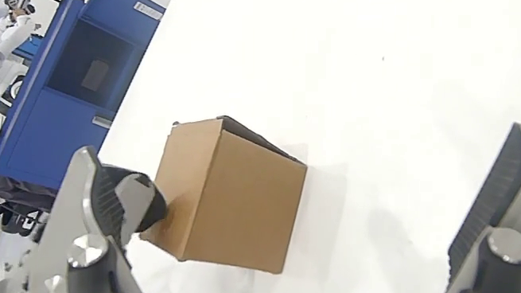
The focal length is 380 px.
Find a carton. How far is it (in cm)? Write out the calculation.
Location: (227, 192)
Endpoints: (210, 262), (242, 125)
Size in the image = √((242 − 210)² + (262 − 125)²) = 141 px
True size ≈ 8.9 cm
Depth = focal length × true size ÷ size in the image = 380 × 8.9 ÷ 141 = 24.0 cm
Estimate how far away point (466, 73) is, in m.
0.22
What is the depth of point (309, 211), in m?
0.27
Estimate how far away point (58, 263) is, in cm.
8.1
